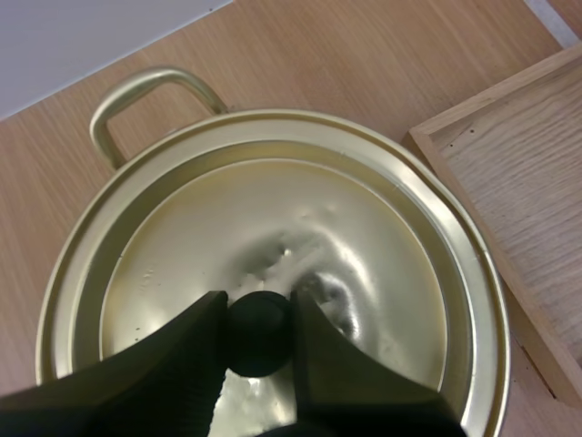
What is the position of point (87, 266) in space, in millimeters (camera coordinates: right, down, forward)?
(-82, 19, 137)

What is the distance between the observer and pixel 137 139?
0.751 ft

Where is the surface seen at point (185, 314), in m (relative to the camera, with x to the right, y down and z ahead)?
(-0.033, 0.029, 0.104)

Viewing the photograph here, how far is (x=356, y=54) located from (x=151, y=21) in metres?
0.14

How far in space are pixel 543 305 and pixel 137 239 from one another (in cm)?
20.4

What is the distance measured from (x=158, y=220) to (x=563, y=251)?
8.18 inches

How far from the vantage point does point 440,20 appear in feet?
0.76

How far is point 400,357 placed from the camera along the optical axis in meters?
0.13

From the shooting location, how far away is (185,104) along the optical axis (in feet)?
0.76

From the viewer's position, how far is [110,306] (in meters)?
0.14

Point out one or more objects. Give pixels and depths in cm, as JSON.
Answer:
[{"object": "lid", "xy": [382, 237], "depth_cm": 13.7}, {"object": "black knob", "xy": [261, 336], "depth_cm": 11.2}]

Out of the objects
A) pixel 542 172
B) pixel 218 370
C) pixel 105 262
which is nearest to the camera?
pixel 218 370

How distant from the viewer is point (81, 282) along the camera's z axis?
0.14 metres

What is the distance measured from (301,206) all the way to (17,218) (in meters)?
0.20

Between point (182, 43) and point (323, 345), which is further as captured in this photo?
point (182, 43)

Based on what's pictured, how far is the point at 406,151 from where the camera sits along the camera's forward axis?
0.449 ft

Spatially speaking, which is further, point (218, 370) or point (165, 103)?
point (165, 103)

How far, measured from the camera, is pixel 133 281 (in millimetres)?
142
